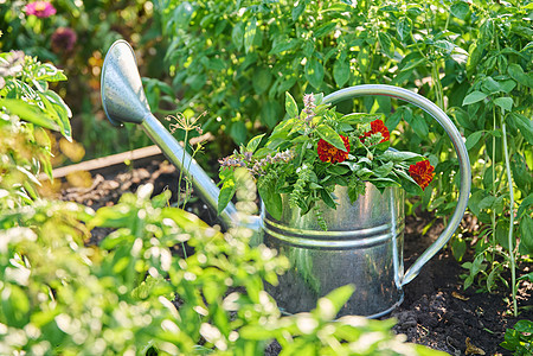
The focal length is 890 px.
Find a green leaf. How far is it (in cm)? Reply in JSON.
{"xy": [60, 112], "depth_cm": 128.0}
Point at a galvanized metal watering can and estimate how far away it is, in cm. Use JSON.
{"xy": [301, 236], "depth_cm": 131.5}
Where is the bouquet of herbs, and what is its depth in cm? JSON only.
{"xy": [322, 159], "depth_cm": 125.2}
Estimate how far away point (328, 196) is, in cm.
126.4
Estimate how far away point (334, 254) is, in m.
1.312
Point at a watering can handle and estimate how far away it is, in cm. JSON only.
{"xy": [456, 144], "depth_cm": 131.3}
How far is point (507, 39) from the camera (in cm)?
140.8
